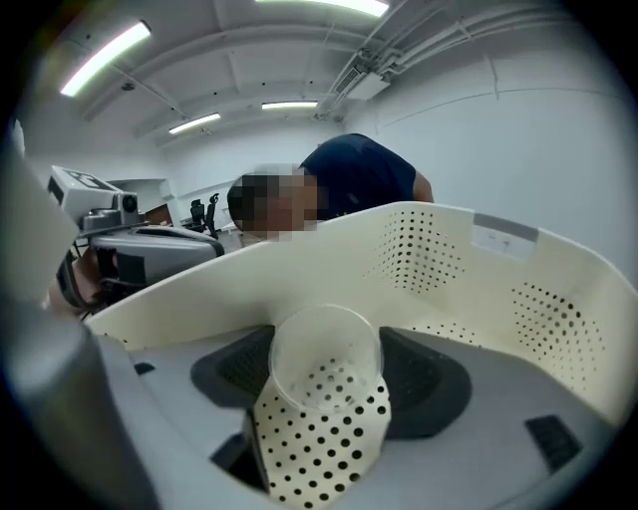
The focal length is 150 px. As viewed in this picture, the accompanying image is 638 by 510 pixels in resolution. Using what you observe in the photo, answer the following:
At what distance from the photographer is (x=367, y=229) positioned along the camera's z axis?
0.458ft

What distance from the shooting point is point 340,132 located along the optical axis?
13.036ft

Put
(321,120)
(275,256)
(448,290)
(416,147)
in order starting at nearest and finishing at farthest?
1. (275,256)
2. (448,290)
3. (416,147)
4. (321,120)

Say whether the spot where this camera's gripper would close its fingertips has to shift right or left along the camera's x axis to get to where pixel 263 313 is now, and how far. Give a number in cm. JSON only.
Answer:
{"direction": "left", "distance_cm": 3.7}

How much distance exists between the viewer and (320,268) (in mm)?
117

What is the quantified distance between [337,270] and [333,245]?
0.075 ft

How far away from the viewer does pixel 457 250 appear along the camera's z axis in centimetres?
12.5

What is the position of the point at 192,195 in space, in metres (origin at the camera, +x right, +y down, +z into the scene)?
(-4.023, -1.770, 3.473)

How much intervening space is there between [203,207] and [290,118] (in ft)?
11.490

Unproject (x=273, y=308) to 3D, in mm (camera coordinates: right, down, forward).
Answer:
(-38, 38, 100)

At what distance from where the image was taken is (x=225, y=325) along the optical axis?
82 mm

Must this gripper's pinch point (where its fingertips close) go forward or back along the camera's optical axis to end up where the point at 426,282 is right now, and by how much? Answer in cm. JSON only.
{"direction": "forward", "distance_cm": 5.6}

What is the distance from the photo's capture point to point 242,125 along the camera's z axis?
3101 millimetres

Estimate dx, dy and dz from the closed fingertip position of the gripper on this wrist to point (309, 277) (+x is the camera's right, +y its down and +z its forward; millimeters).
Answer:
(-6, -36, 6)

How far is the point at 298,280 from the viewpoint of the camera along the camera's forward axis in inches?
4.24

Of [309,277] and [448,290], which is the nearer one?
[309,277]

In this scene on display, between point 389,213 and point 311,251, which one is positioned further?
point 389,213

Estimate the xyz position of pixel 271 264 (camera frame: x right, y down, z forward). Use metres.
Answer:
(-0.035, 0.006, 0.093)

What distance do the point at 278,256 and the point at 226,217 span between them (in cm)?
516.1

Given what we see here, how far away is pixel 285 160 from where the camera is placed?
393.4cm

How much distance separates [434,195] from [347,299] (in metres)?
2.695

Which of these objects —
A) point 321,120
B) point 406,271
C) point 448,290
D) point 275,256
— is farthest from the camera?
point 321,120

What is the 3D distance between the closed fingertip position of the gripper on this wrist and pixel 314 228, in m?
0.072

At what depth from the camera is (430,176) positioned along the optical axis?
1.958m

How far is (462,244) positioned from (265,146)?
196.58 inches

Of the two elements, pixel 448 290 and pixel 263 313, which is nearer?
pixel 263 313

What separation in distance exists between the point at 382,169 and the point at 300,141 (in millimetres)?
4745
